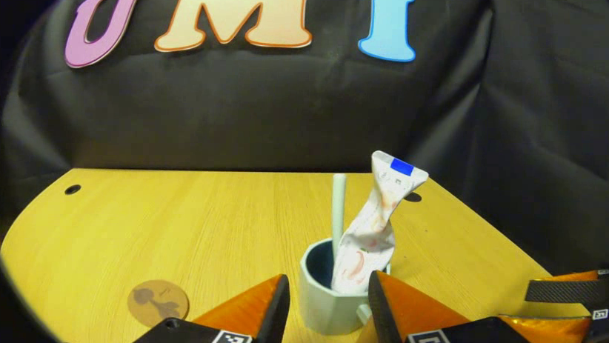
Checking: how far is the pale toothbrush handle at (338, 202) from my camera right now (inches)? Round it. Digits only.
8

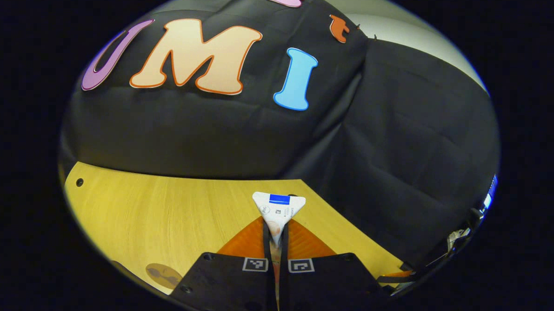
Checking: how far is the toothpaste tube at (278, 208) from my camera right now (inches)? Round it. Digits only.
5

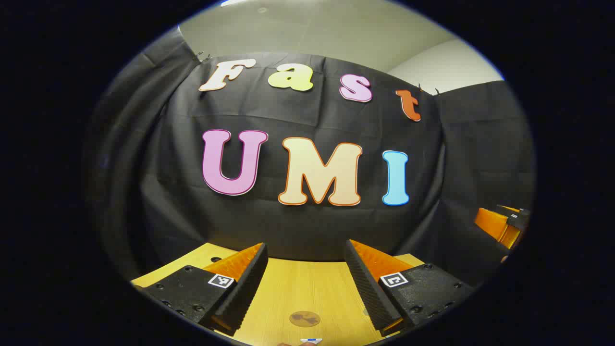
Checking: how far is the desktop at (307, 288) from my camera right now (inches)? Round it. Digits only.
15

